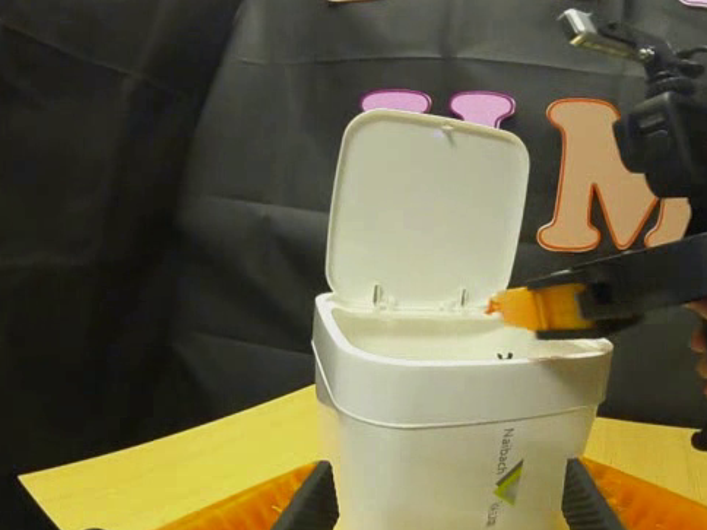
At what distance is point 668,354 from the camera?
0.672 m

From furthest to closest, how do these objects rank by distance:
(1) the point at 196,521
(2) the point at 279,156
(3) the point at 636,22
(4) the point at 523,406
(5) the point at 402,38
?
(2) the point at 279,156 → (5) the point at 402,38 → (3) the point at 636,22 → (4) the point at 523,406 → (1) the point at 196,521

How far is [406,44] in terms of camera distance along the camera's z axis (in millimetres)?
836

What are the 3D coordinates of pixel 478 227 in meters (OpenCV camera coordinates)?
(0.118, -0.041, 0.427)

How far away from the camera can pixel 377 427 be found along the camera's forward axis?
0.243 metres

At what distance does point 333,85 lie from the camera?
91.5 cm

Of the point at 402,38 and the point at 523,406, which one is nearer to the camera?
the point at 523,406

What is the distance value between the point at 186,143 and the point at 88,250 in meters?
0.365

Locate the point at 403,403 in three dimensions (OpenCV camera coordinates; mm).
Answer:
(24, 84, 236)

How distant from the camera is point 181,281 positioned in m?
1.059

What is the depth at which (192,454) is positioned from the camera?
0.582 m

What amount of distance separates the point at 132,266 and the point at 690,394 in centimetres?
114.0

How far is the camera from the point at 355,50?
887 mm

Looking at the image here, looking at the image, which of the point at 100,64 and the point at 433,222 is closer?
the point at 433,222

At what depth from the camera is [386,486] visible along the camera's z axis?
0.824ft

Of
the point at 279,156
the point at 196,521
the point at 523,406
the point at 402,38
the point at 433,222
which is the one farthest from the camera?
the point at 279,156

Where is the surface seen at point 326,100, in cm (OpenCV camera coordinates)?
(-7.0, -39.4, 92.7)

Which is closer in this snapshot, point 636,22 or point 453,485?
point 453,485

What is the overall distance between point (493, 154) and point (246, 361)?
86.9 cm

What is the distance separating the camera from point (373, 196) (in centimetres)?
39.6

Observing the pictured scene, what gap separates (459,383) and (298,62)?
946mm

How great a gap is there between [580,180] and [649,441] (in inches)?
20.53

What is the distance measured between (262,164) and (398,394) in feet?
2.818
